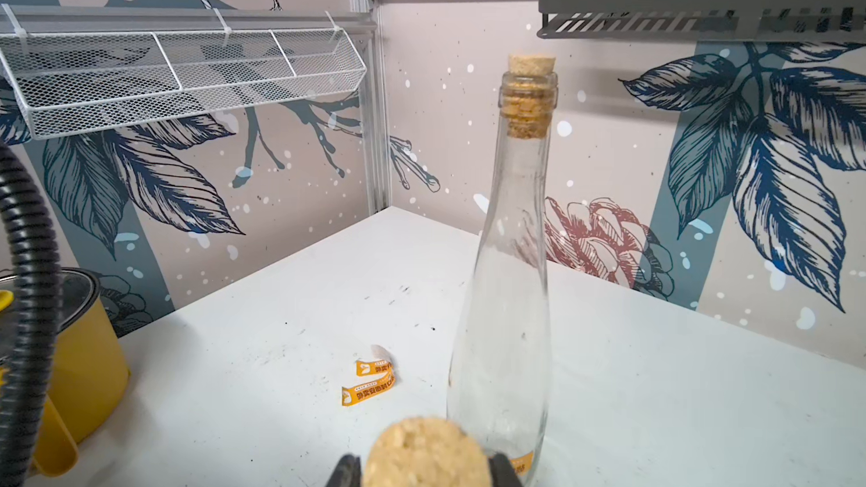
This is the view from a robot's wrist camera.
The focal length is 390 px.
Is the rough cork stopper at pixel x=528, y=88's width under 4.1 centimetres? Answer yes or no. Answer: Yes.
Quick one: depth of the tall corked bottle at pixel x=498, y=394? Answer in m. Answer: Roughly 0.254 metres.
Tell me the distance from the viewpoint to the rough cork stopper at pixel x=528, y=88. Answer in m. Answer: Roughly 0.189 metres.
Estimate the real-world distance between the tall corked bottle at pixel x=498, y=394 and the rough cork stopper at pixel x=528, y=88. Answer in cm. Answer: Roughly 17.2 centimetres.
